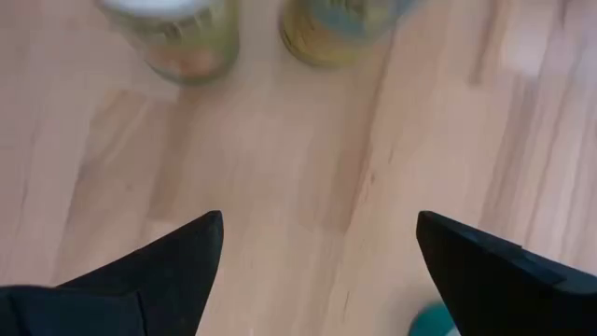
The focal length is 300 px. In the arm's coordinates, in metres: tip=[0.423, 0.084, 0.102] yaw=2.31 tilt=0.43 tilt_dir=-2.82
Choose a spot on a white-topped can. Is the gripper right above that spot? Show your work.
White-topped can: at (172, 32)
Spot straight below the gripper: (283, 200)
Offset right in the image ≈ -0.059 m
Offset up in the image ≈ 0.074 m
Image right, in the arm's axes = (cos(yaw), sin(yaw)) = (cos(2.31), sin(2.31)) = (-0.674, 0.739)
Image up, in the arm's axes = (-sin(yaw), cos(yaw)) = (-0.739, -0.674)
Move = offset right × image right + offset up × image up = -0.059 × (-0.674, 0.739) + 0.074 × (-0.739, -0.674) = (-0.015, -0.093) m
New position = tip + move = (0.423, 0.084) + (-0.015, -0.093) = (0.408, -0.009) m
Length of the move = √((-0.015)² + (-0.093)²) = 0.094 m
Lined up (within 0.02 m)? 0.094 ≥ 0.02, so no
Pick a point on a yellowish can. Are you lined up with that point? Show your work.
Yellowish can: at (341, 28)
Spot straight below the gripper: (283, 200)
Offset right in the image ≈ 0.021 m
Offset up in the image ≈ 0.094 m
Image right, in the arm's axes = (cos(yaw), sin(yaw)) = (cos(2.31), sin(2.31)) = (-0.674, 0.739)
Image up, in the arm's axes = (-sin(yaw), cos(yaw)) = (-0.739, -0.674)
Move = offset right × image right + offset up × image up = 0.021 × (-0.674, 0.739) + 0.094 × (-0.739, -0.674) = (-0.084, -0.048) m
New position = tip + move = (0.423, 0.084) + (-0.084, -0.048) = (0.339, 0.036) m
Length of the move = √((-0.084)² + (-0.048)²) = 0.097 m
Lined up (within 0.02 m)? 0.097 ≥ 0.02, so no
